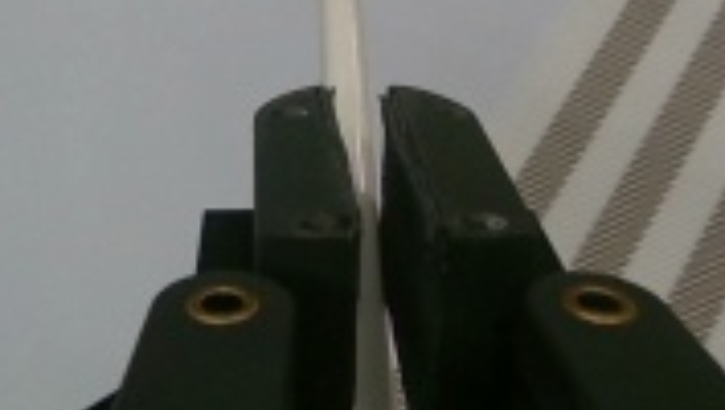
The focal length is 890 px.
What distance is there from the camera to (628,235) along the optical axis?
226mm

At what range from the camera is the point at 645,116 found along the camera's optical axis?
240 millimetres

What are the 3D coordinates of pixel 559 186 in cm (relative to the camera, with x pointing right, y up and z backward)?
(5.0, 0.5, -23.4)

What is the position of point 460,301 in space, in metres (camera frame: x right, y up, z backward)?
(0.008, -0.008, -0.076)

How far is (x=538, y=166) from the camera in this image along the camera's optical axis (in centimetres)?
23.7

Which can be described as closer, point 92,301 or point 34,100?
point 92,301

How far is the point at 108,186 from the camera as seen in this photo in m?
0.251

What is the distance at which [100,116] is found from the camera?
0.262 m

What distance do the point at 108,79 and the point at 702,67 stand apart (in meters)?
0.171

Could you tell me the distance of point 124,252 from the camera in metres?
0.241

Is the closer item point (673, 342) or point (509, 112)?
point (673, 342)

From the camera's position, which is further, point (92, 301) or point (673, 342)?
point (92, 301)

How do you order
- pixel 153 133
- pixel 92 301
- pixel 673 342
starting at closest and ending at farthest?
pixel 673 342 → pixel 92 301 → pixel 153 133

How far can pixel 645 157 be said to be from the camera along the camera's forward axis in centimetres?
23.5

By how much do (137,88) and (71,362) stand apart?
0.084m

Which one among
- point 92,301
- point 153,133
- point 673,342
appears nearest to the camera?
point 673,342

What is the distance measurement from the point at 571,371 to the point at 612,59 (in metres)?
0.199

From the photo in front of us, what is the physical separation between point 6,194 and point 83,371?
62 mm

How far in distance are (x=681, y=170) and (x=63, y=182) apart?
6.62 inches

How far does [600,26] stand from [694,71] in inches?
1.10

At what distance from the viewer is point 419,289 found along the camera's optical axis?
0.081 m

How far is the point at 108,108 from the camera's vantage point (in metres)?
0.263

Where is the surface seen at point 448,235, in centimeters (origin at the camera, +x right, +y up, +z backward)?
(0.7, -0.2, -7.4)
